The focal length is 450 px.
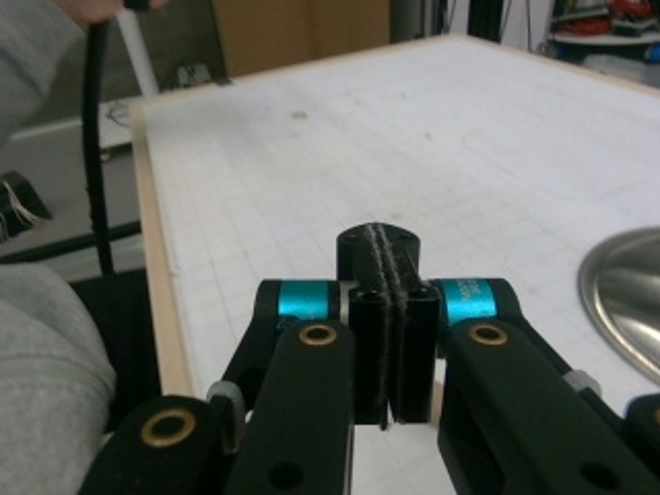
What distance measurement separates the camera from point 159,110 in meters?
0.582

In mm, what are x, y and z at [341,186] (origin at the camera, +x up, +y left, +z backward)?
(50, -9, -373)

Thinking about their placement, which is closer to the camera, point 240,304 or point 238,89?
point 240,304

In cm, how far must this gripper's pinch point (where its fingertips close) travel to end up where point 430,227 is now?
21.1

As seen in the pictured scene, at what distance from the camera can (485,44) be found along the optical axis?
679mm

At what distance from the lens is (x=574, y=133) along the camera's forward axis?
410mm

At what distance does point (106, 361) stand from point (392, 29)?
7.696ft

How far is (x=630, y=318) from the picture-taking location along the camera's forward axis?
228mm

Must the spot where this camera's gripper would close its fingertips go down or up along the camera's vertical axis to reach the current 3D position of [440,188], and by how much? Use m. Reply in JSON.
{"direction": "up", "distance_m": 0.053}

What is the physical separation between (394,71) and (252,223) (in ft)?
1.266

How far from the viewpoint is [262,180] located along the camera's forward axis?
0.396 metres

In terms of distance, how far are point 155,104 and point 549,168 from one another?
49.7 centimetres

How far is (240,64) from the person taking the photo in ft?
6.256

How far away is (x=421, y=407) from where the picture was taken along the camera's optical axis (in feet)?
0.255

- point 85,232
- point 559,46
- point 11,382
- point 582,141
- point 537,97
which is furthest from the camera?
point 559,46

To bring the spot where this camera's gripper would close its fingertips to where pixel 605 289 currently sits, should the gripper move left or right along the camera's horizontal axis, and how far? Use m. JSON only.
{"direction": "right", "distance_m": 0.144}

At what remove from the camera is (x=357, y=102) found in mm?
531

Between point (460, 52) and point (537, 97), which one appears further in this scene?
point (460, 52)

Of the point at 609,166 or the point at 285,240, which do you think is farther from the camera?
the point at 609,166

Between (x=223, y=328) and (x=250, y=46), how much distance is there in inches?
73.18

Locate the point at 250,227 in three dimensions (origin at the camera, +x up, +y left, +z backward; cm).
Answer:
(1.5, 5.9, -33.5)

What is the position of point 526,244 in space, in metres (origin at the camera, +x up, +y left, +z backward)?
(0.002, -0.127, -0.290)

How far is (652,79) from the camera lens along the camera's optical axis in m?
2.181

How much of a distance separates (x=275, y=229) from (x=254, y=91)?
33.8cm

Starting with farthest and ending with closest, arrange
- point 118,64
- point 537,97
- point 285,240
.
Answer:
point 118,64 > point 537,97 > point 285,240

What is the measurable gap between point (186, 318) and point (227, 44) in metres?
1.848

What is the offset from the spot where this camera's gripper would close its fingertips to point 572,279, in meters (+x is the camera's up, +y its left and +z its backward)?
(-0.012, -0.133, -0.149)
